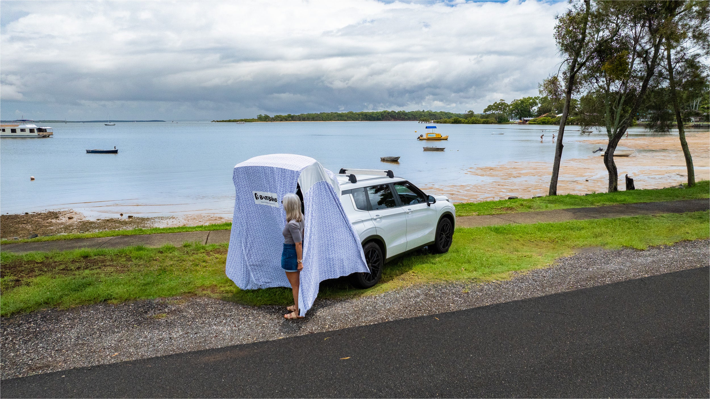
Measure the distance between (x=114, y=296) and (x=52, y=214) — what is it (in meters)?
16.8

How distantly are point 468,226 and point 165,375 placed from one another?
8796 millimetres

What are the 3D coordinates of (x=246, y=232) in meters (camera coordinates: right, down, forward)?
(-1.61, 0.48, 6.36)

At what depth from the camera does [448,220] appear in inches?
349

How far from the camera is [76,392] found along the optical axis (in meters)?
4.06

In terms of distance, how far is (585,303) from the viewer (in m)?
6.05

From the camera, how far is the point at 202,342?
198 inches

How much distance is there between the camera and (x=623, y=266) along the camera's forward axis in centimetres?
770

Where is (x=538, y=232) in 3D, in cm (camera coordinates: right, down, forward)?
(444, 80, 1037)

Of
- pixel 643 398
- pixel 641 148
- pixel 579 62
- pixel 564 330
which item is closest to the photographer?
pixel 643 398

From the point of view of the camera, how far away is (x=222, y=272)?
7570 millimetres

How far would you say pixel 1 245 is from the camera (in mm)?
10461

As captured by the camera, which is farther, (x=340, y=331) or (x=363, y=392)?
(x=340, y=331)

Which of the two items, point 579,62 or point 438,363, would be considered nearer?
point 438,363

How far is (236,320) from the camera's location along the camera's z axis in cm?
564

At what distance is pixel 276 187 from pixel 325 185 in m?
0.68

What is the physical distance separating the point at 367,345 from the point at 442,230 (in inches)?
170

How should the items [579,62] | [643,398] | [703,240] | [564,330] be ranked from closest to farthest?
[643,398]
[564,330]
[703,240]
[579,62]

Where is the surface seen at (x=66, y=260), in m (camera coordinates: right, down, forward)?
(-5.59, 1.18, 8.30)

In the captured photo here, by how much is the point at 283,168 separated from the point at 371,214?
177cm

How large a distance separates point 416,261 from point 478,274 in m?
1.28

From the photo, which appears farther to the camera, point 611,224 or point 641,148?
point 641,148

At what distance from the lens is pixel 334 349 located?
4.81m
